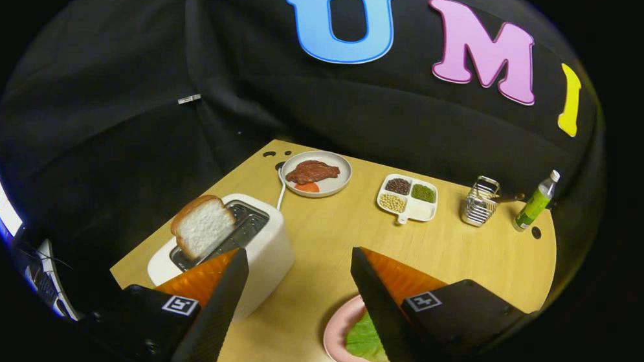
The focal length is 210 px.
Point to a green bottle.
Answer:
(534,200)

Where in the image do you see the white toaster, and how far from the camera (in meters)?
[270, 249], 0.271 meters

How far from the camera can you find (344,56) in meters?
0.51

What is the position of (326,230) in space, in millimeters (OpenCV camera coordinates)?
(12, 129, 475)

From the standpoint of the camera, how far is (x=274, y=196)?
56.3 centimetres

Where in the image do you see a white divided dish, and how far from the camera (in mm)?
(406, 196), 525 mm

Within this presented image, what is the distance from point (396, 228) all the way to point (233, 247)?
1.200 feet

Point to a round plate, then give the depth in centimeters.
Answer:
(331,184), 59.6 centimeters

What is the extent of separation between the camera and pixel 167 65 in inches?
20.51

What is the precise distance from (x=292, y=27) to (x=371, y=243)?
2.341ft

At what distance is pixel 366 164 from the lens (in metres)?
0.69

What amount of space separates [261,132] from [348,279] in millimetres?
722

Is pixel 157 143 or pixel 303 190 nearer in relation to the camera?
pixel 303 190

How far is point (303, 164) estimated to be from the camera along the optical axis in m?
0.65

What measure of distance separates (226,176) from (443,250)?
664 mm

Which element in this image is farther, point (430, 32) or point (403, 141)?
point (403, 141)

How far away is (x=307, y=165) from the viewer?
2.065 feet

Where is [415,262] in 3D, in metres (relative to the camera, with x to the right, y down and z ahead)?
(0.201, 0.197, 0.386)

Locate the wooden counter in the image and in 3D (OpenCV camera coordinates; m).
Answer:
[334,233], at (0.031, 0.136, 0.466)

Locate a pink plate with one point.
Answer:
(334,337)

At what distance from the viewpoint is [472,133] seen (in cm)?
51.0

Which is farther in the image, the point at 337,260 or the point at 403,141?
the point at 403,141

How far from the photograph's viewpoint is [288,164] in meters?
0.65
